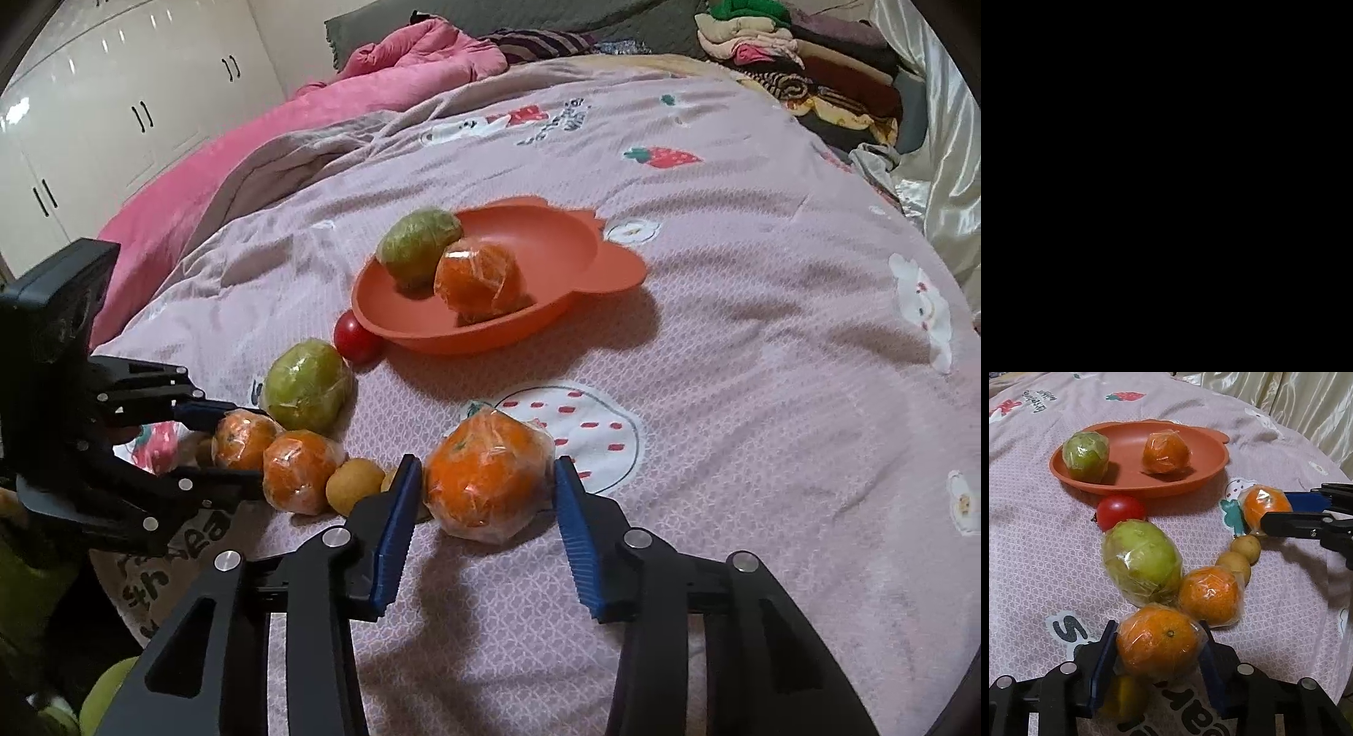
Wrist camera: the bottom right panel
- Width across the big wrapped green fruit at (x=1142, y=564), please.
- Approx. 0.038 m.
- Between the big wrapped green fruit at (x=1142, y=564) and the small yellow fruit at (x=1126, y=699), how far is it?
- Approx. 0.066 m.
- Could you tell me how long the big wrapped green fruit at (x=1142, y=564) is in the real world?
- Approx. 0.054 m.
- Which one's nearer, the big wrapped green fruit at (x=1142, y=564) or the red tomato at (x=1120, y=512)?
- The big wrapped green fruit.
